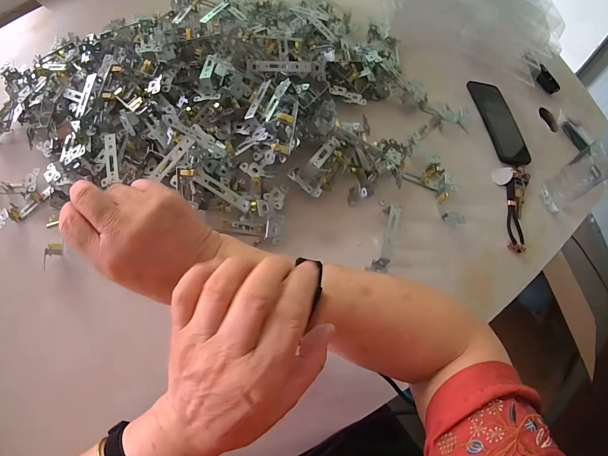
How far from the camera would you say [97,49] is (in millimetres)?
431

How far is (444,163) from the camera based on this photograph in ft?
1.682

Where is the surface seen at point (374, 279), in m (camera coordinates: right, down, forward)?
(0.056, 0.040, 0.286)

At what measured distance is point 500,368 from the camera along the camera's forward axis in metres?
0.246

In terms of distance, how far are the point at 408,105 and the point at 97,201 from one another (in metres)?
0.467

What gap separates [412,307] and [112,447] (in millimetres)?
256

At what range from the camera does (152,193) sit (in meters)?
0.253

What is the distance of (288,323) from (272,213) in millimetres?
197

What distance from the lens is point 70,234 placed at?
227mm

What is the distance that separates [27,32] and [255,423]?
0.768 m

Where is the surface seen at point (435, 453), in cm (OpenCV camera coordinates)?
(10.9, 16.5, 22.8)

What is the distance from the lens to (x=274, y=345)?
204 millimetres

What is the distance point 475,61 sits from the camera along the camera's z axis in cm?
59.9

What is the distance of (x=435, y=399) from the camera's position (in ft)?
0.849

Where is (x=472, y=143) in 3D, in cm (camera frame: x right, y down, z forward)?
(27.7, -13.5, 53.8)

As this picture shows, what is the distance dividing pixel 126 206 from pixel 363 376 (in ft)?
0.960

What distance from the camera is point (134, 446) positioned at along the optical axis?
8.18 inches
